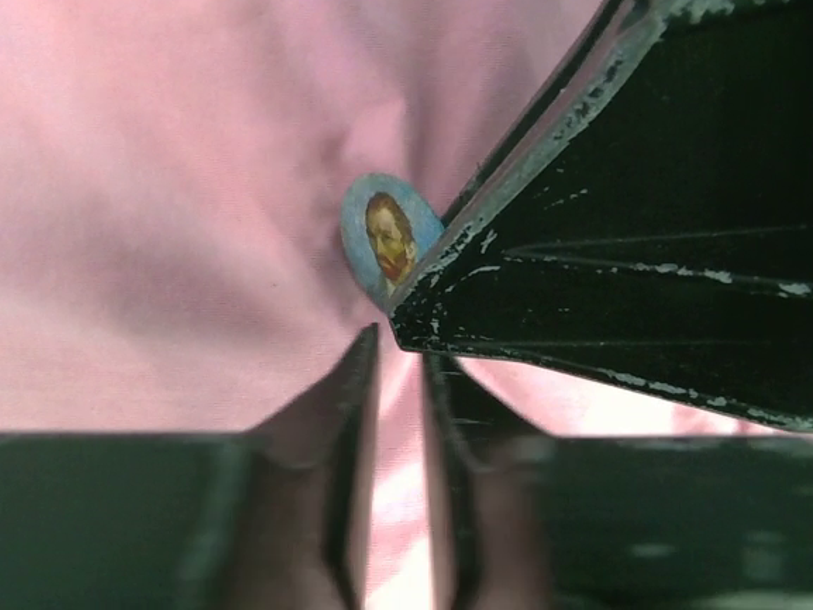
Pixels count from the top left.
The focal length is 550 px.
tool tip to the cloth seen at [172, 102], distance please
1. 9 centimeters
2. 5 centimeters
1. 9 centimeters

